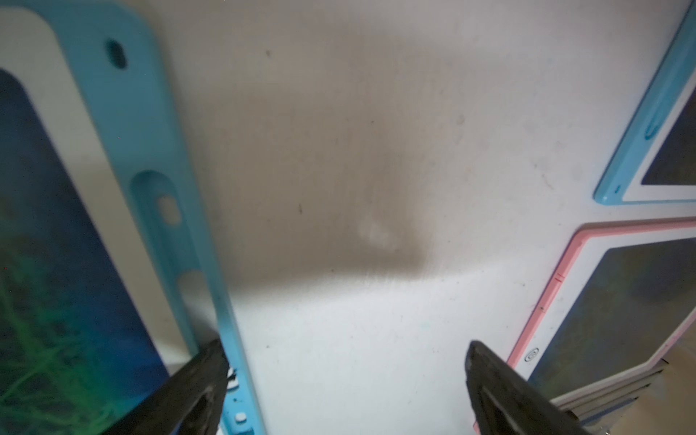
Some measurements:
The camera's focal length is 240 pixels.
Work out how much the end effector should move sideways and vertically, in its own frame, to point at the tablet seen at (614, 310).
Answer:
right: 0.215 m, then down: 0.063 m
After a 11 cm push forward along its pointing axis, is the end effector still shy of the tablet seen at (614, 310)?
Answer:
no
